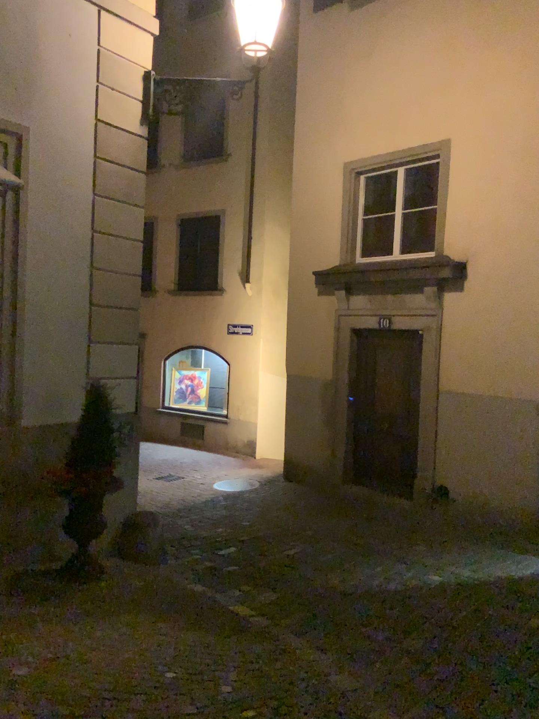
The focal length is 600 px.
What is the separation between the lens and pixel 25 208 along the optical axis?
462 centimetres

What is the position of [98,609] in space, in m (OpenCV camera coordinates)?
(-1.11, 1.68, 3.90)

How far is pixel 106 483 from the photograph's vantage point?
460cm

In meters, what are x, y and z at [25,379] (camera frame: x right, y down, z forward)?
(-1.93, 0.22, 4.74)

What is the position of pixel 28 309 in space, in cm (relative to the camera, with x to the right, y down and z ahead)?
(-189, -34, 470)

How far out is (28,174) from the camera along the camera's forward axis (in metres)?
4.95

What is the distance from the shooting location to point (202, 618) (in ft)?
13.1

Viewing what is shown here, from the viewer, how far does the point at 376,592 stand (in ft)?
15.4

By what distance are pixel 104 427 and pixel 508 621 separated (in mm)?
3225

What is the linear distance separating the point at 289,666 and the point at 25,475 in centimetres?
243

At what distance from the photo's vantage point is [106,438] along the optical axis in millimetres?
4590

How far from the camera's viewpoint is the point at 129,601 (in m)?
4.12

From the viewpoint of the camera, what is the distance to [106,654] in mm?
3289

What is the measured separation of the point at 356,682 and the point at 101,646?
56.9 inches

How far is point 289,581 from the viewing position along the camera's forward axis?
4.86m
